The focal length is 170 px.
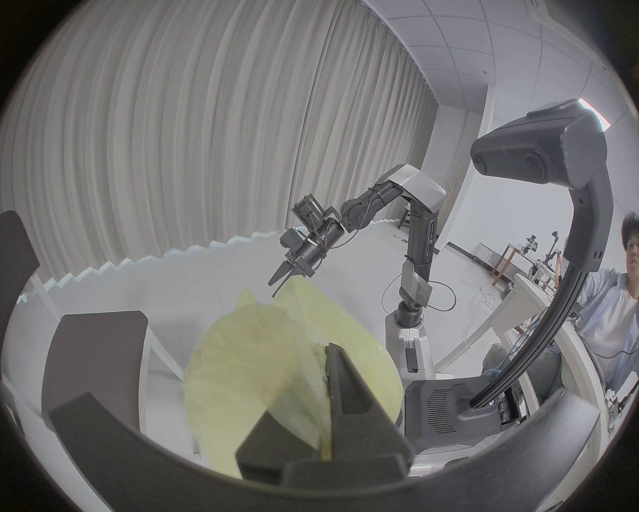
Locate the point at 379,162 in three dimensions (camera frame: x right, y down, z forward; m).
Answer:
(0.856, -1.368, 2.225)

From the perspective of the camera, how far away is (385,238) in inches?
96.27

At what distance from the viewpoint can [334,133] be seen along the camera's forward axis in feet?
5.152

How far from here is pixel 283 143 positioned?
1.314 m

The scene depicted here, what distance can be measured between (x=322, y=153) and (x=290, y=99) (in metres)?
0.639

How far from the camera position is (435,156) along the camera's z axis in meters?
2.882

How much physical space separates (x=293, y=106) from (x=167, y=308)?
1746mm

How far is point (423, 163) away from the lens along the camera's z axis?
3088 millimetres

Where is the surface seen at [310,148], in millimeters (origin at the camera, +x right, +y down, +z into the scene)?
(-92, -1050, 1491)

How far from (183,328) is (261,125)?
1455mm

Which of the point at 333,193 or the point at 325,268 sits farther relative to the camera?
the point at 333,193

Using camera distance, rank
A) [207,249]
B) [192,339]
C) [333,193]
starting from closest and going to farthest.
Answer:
1. [192,339]
2. [207,249]
3. [333,193]

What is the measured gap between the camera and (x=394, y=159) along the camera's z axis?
7.866ft

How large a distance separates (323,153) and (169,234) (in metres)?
1.623

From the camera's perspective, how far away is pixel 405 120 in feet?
6.851

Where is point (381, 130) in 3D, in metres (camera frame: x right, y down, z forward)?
(0.838, -1.719, 1.929)

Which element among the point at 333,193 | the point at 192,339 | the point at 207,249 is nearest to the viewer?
the point at 192,339

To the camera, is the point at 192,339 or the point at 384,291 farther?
the point at 384,291

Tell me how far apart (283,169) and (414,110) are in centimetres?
259.0

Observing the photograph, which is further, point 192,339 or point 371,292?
point 371,292

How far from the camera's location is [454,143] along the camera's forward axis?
8.339 ft

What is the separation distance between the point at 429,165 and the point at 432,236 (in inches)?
150.23

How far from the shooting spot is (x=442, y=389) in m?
0.272
